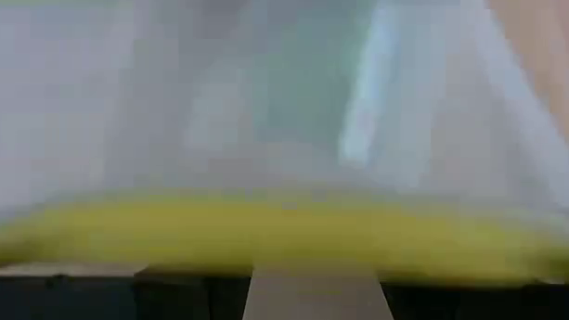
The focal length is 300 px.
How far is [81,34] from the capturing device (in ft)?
0.490

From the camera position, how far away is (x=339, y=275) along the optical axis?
4.46 inches

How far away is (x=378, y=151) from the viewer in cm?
13.1

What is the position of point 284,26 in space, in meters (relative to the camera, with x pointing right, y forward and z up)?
(0.000, 0.149, 0.066)

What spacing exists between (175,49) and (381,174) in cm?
11.3

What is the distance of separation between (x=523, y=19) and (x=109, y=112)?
8.02 inches

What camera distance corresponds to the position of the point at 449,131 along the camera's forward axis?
13.2 centimetres

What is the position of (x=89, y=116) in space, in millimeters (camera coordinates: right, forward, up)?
(-90, 138, 20)

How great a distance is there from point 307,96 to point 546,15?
0.413 feet

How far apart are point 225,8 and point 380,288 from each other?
14.6cm

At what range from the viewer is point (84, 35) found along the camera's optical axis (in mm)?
149

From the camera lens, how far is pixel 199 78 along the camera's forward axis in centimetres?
14.2

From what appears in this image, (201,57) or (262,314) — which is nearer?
(262,314)

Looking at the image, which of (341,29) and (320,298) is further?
(341,29)

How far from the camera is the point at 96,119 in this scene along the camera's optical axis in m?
0.138

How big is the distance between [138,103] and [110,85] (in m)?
0.017

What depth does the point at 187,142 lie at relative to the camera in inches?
5.30

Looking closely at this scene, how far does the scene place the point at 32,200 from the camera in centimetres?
12.9

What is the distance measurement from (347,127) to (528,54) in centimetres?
9.5

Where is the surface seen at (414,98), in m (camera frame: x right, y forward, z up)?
(0.059, 0.137, 0.028)
